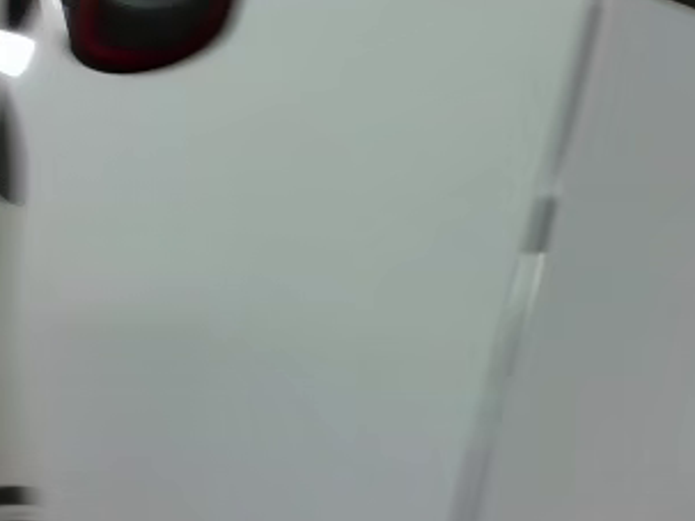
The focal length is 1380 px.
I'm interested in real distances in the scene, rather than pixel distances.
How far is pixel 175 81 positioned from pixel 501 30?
0.243 meters

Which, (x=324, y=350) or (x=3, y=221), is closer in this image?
(x=3, y=221)

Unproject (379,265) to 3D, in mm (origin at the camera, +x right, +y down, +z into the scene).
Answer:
(21, 3, 908)

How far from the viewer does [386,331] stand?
889 millimetres

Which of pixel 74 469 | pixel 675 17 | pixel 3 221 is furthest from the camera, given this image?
pixel 675 17

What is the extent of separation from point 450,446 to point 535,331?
0.103m

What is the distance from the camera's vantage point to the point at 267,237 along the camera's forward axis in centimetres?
89.7

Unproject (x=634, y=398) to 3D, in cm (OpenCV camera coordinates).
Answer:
(18.9, 9.1, 91.0)

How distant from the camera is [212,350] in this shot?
85.8 cm

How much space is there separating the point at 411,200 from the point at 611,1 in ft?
0.801

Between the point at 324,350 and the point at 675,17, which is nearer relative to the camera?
the point at 324,350

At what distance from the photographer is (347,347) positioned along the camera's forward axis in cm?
87.9

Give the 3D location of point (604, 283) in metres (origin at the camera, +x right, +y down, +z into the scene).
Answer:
(0.175, 0.016, 0.941)

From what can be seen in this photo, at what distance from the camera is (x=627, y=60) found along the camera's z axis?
1.021m

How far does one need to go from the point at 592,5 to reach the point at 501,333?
11.09 inches

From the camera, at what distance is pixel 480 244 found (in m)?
0.930

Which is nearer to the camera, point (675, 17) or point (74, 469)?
point (74, 469)

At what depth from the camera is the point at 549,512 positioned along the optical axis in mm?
864

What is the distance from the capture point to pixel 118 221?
880 mm

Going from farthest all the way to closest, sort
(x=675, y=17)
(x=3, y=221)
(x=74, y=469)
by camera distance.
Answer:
(x=675, y=17) → (x=74, y=469) → (x=3, y=221)

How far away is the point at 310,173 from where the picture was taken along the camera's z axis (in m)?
0.923

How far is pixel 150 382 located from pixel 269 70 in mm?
240

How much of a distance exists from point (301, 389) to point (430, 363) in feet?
0.284
